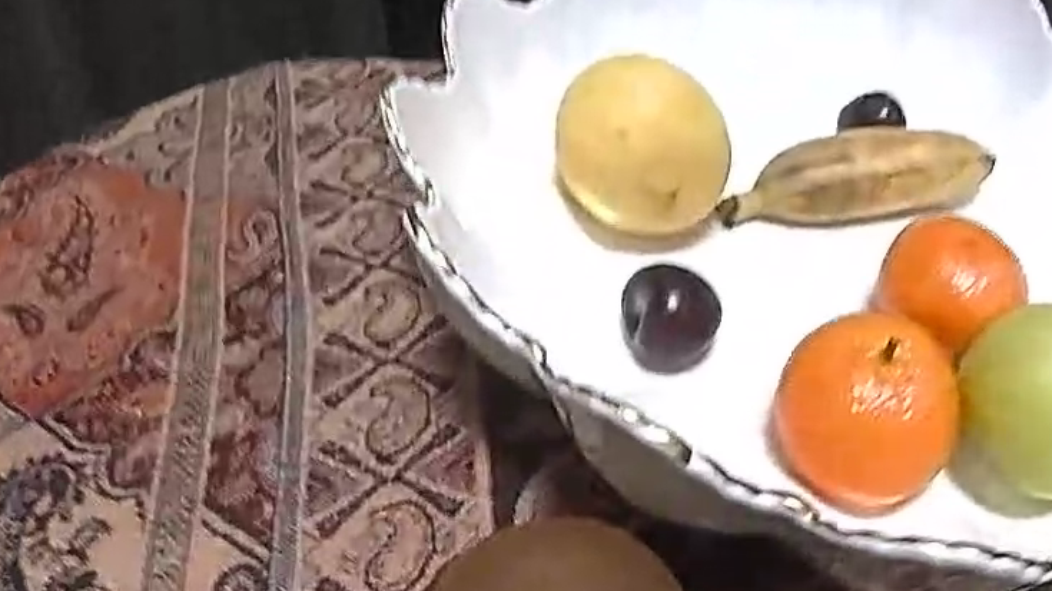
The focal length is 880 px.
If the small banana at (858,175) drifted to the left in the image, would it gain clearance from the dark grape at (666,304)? no
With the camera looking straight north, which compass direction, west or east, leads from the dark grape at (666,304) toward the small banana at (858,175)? east
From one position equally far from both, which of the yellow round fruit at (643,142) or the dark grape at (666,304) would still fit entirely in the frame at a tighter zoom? the dark grape
